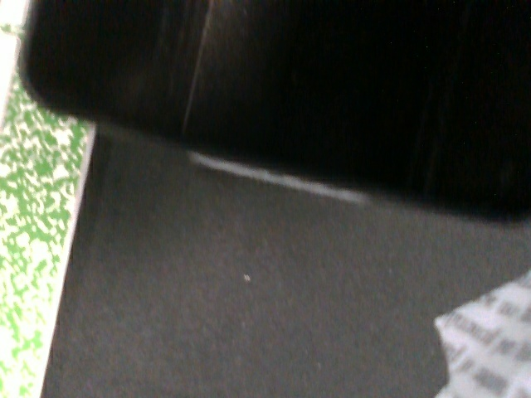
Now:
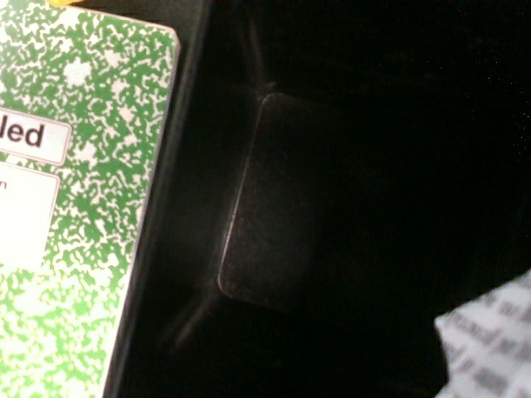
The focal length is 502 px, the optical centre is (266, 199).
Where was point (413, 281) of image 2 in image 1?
[374, 136]
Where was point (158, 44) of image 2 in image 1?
out of view
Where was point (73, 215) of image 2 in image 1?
hidden
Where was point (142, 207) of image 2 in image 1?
hidden
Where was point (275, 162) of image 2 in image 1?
[235, 21]
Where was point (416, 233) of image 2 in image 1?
[377, 88]
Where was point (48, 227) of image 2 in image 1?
[8, 89]
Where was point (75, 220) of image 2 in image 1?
hidden
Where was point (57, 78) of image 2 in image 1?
out of view
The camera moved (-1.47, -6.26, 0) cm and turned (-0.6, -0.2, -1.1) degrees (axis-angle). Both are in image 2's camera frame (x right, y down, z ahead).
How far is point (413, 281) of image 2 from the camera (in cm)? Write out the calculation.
Same point in image 1: (374, 136)
Lens distortion: small
With the camera's turn undone = (374, 136) rotated by (0.6, 0.2, 1.1) degrees = (377, 133)
Disparity in y = 133 - 281 = -148 px
Pixels from centre = 133 - 199 = -66 px
Depth = (focal length * move down - pixels from centre * move ahead) / disparity = (502 * (-6.26) - (-66) * 0) / (-148) = (-3142.52 - 0) / (-148) = -3142.52 / (-148) = 21.2 cm
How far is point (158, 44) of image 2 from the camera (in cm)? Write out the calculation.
Same point in image 1: out of view, so can't triangulate
Depth by eye: about 21.1 cm
